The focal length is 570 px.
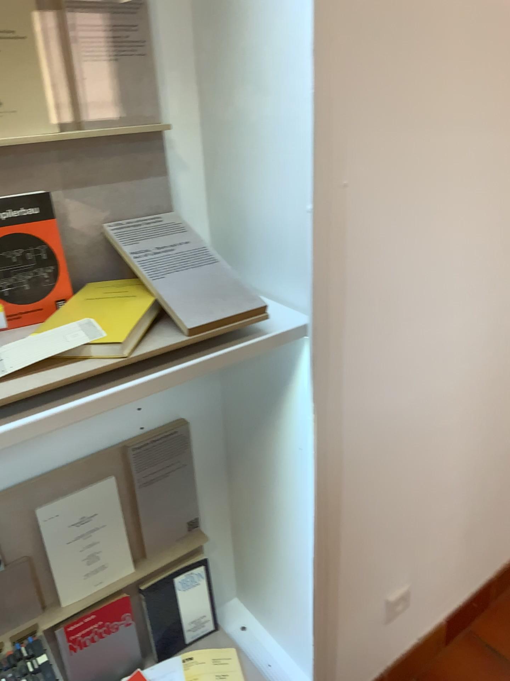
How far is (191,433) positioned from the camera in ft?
4.38

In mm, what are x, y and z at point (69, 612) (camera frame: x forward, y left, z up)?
(1215, 397, -599)

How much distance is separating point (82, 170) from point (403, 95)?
54 centimetres

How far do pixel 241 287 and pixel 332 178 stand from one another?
0.73 ft

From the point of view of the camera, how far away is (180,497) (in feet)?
4.49

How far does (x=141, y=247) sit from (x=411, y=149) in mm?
491

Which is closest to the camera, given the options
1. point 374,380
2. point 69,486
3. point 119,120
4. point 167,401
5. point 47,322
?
point 47,322

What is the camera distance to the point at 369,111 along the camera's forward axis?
2.82ft

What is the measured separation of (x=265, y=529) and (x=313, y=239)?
2.60 feet

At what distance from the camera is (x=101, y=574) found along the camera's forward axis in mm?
1271

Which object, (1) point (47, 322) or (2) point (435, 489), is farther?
(2) point (435, 489)

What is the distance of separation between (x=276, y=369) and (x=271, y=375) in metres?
0.03

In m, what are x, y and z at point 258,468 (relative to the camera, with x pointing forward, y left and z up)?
(1.32, -0.01, -0.31)

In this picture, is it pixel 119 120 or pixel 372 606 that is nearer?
pixel 119 120

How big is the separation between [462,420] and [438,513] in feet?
0.83

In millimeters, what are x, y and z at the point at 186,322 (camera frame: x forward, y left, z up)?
(854, 103, 17)

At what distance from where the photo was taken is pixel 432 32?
914 millimetres

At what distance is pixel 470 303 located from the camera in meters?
1.15

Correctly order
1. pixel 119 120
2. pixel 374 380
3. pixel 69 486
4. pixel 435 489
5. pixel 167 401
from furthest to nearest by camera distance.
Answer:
1. pixel 435 489
2. pixel 167 401
3. pixel 69 486
4. pixel 374 380
5. pixel 119 120

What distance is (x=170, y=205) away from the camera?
1133 mm

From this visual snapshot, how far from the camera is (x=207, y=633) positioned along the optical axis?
59.4 inches

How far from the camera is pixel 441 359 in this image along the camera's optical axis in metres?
1.14
